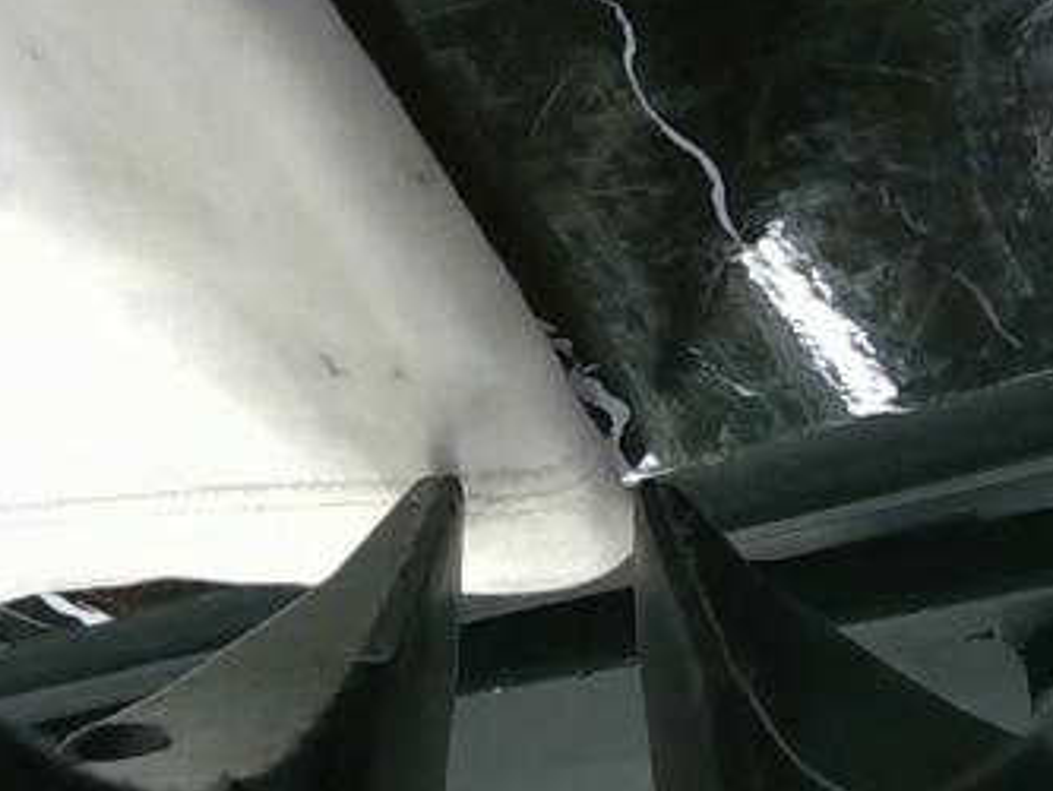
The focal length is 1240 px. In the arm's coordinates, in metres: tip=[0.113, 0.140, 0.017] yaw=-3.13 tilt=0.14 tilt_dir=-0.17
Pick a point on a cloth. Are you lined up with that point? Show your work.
Cloth: pixel (1, 245)
Spot straight below the gripper: (548, 492)
Offset right in the picture ~ -0.062 m
Offset up in the picture ~ 0.031 m
Picture right, in the arm's axes = (cos(yaw), sin(yaw)) = (cos(-3.13), sin(-3.13)) = (-1.000, -0.012)
Picture up, in the arm's axes = (-sin(yaw), cos(yaw)) = (0.012, -1.000)
Move = offset right * picture right + offset up * picture up = -0.062 * (-1.000, -0.012) + 0.031 * (0.012, -1.000) = (0.062, -0.030) m
Target = tip + move = (0.113, 0.140) + (0.062, -0.030) = (0.175, 0.110) m
Length of the move = sqrt(0.062**2 + (-0.030)**2) = 0.069 m
Lined up (within 0.02 m)? 0.069 >= 0.02, so no
